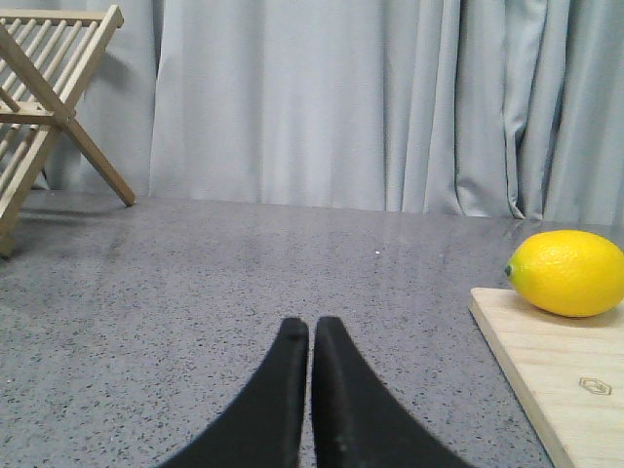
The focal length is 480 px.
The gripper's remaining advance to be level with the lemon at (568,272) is 0.21 m.
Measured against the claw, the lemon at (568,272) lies right.
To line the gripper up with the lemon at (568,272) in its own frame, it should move 0.18 m to the right and 0.09 m down.
